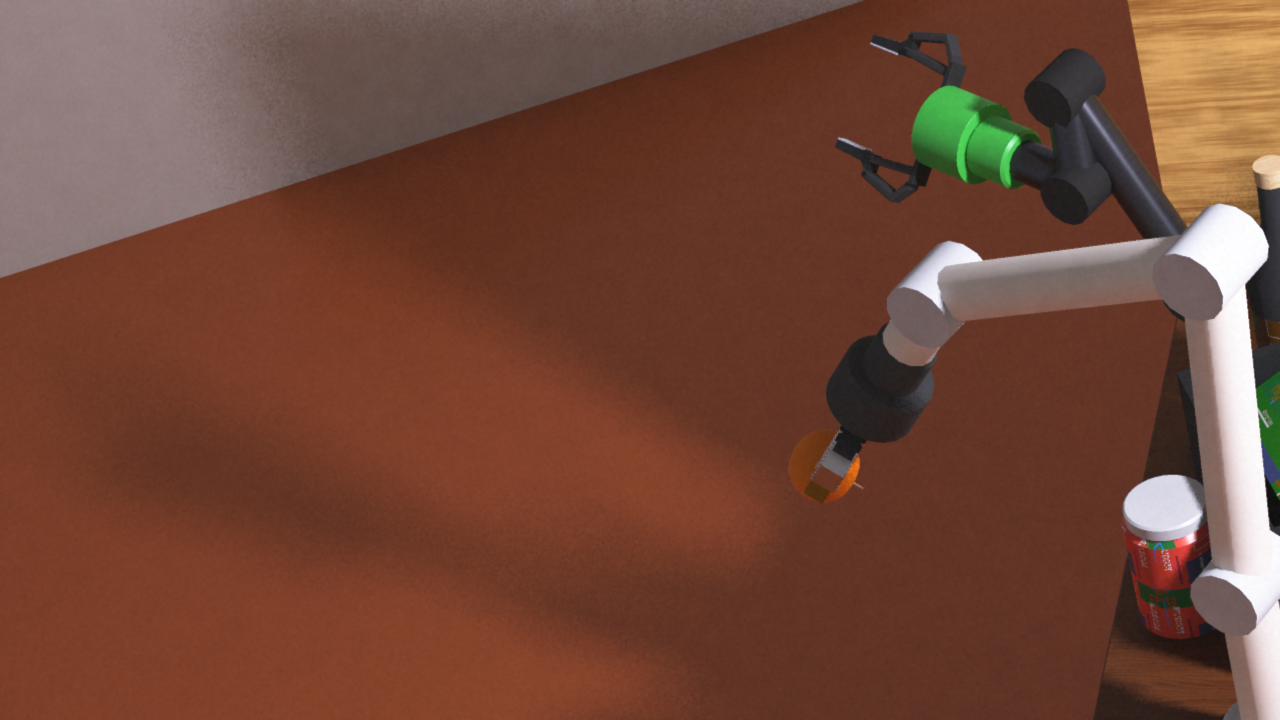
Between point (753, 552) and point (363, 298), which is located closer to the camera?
point (753, 552)

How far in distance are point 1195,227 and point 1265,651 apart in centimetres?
42.6

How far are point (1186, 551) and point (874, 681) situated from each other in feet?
4.32

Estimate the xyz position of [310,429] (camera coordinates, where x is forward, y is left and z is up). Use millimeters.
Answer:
(5316, 462, -97)

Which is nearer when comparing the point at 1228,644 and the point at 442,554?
the point at 1228,644

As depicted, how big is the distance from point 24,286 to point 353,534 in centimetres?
95.9

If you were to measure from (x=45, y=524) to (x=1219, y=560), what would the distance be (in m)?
2.53

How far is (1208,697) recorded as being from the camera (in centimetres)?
332.8

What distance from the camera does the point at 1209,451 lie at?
3.04 metres

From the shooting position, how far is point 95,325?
222.90 inches

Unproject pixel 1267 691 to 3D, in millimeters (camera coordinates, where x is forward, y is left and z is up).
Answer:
(3186, -528, -279)

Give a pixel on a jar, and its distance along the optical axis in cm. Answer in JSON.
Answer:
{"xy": [1167, 552], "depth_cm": 332.9}

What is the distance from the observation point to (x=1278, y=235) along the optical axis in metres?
3.45

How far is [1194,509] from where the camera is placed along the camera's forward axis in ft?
10.93

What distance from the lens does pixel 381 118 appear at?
5825 millimetres

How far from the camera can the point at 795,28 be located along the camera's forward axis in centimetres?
587.5

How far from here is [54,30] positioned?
5.63 metres

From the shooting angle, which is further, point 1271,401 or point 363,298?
point 363,298
